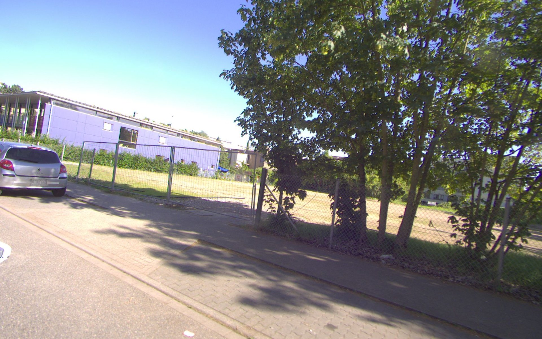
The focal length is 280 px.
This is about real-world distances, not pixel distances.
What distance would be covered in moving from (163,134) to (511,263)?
1845 inches

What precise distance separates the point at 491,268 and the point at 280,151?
17.6ft

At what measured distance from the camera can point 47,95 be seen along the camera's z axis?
32205 mm

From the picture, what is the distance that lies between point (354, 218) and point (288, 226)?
175 cm

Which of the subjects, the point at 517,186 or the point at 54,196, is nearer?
the point at 517,186

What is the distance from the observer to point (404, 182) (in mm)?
7727

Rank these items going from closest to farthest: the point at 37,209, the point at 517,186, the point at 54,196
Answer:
the point at 517,186 → the point at 37,209 → the point at 54,196

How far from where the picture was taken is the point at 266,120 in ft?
30.1

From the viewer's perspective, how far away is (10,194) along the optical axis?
8.24 metres

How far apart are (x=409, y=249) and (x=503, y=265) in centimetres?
184

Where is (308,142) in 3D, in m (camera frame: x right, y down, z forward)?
(1.31, -1.21, 10.02)

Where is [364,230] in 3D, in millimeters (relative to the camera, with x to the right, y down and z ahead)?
(2271, 1284, 6899)

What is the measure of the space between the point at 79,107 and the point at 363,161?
39700 millimetres

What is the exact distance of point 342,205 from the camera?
7.13 meters

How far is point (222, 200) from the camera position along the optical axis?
13687mm

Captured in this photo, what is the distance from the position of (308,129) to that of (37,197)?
335 inches

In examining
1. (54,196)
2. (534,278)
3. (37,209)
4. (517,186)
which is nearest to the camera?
(534,278)

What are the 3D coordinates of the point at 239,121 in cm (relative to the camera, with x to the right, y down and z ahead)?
(-99, -162, 838)

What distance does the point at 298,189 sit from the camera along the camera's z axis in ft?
26.9

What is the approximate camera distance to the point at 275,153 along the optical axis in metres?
8.12

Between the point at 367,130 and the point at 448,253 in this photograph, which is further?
the point at 448,253

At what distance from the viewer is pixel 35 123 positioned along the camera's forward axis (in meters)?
32.0

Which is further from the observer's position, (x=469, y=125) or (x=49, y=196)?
(x=49, y=196)
